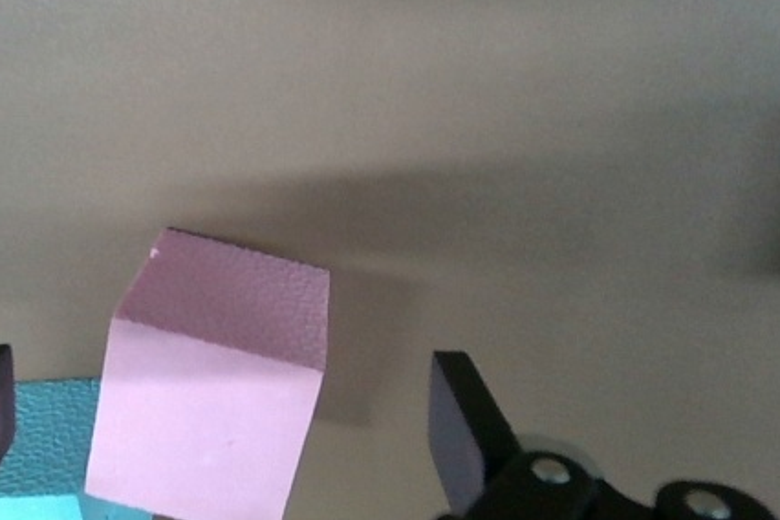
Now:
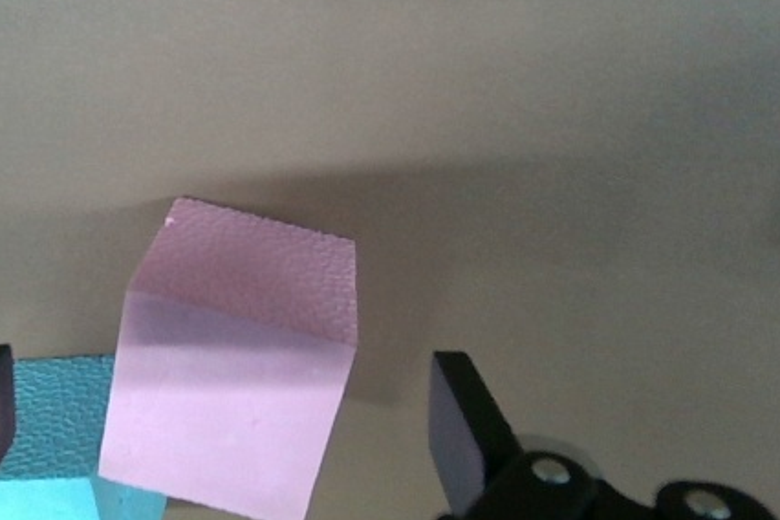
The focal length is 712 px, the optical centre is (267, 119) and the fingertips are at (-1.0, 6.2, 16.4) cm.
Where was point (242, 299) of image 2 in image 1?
[219, 326]
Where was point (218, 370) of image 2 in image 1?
[196, 393]
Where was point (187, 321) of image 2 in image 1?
[168, 347]
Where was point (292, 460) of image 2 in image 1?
[265, 479]
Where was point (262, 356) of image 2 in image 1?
[237, 380]
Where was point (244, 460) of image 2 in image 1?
[221, 479]
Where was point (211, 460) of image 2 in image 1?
[190, 479]
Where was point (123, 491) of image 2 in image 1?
[109, 508]
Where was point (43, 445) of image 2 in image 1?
[33, 464]
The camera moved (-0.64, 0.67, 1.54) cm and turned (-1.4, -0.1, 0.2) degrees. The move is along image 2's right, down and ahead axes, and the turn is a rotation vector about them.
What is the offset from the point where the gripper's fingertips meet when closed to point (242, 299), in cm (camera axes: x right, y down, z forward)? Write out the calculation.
Match in image 1: (219, 326)
Lens distortion: small
Corrected for the turn = (219, 326) rotated by (1.4, 0.1, -0.2) degrees = (221, 307)
Disparity in x = 221 − 242 = -21 px
Pixels from centre = 221 − 267 = -46 px
Depth = (focal length × move right − pixels from centre × move ahead) / disparity = (712 × (-0.64) − (-46) × 1.54) / (-21) = (-455.68 − (-70.84)) / (-21) = -384.84 / (-21) = 18.3 cm
Right of the camera = (x − centre x) × depth / focal length = (242 − 267) × 18.3 / 712 = -0.6 cm
Down from the camera = (y − centre y) × depth / focal length = (299 − 119) × 18.3 / 712 = 4.6 cm
Offset = (right, down, depth) − fingertips = (-0.6, 4.6, 18.3) − (-1.0, 6.2, 16.4) = (0.4, -1.6, 1.9) cm
Between the fingers? no
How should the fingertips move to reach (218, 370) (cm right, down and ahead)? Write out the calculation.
Match in image 1: (196, 393)
Lens distortion: small
Corrected for the turn = (196, 393) rotated by (1.4, 0.1, -0.2) degrees = (199, 373)
Disparity in x = 199 − 218 = -19 px
Pixels from centre = 199 − 267 = -68 px
Depth = (focal length × move right − pixels from centre × move ahead) / disparity = (712 × (-0.64) − (-68) × 1.54) / (-19) = (-455.68 − (-104.72)) / (-19) = -350.96 / (-19) = 18.5 cm
Right of the camera = (x − centre x) × depth / focal length = (218 − 267) × 18.5 / 712 = -1.3 cm
Down from the camera = (y − centre y) × depth / focal length = (370 − 119) × 18.5 / 712 = 6.5 cm
Offset = (right, down, depth) − fingertips = (-1.3, 6.5, 18.5) − (-1.0, 6.2, 16.4) = (-0.3, 0.3, 2.1) cm
Between the fingers? no
